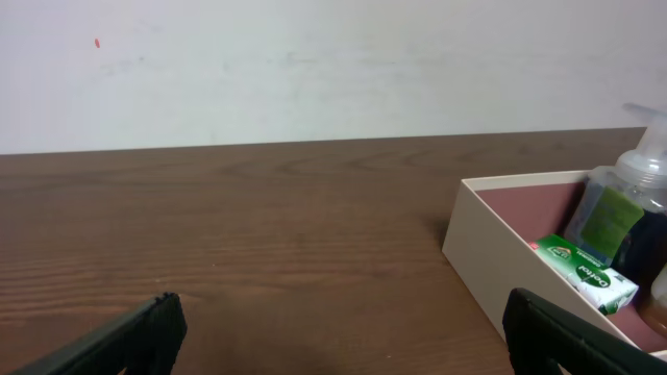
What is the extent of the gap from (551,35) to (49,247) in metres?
0.79

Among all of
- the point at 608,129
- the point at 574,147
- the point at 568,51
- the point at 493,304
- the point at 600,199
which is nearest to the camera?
the point at 493,304

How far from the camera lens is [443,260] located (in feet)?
1.20

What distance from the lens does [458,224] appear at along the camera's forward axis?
1.108 feet

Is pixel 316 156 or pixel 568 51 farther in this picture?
pixel 568 51

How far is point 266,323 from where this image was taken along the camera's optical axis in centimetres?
28.8

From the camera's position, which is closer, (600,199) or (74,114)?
(600,199)

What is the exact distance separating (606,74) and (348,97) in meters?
0.51

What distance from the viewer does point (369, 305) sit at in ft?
1.01

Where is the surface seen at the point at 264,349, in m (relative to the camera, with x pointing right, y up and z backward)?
(-0.057, -0.128, -0.267)

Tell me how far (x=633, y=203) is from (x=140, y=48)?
609mm

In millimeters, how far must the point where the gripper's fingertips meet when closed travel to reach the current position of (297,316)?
218

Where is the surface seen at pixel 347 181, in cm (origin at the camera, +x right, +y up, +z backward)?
(1.6, 0.9, -49.3)

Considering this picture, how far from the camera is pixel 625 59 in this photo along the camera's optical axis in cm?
63.9

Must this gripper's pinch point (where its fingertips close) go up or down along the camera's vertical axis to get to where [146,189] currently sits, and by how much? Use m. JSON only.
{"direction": "up", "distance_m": 0.032}

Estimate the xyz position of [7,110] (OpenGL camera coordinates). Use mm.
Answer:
(-474, 111, -484)

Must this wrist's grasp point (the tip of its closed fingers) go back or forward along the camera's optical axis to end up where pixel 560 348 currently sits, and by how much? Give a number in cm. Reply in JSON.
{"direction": "back", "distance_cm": 2.3}

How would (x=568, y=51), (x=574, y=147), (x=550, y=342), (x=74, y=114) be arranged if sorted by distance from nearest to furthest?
(x=550, y=342) < (x=74, y=114) < (x=568, y=51) < (x=574, y=147)

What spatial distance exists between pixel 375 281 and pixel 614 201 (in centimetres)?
23.8

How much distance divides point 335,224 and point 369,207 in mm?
59

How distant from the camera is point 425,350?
0.27 meters

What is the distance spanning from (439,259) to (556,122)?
50.9 centimetres

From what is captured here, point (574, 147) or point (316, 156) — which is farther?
point (574, 147)

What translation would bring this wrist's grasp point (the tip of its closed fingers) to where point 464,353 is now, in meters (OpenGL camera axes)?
(0.104, -0.101, -0.177)

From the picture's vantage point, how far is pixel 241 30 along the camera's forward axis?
48.8cm

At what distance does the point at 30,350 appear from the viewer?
25.6 centimetres

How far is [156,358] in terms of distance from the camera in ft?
0.27
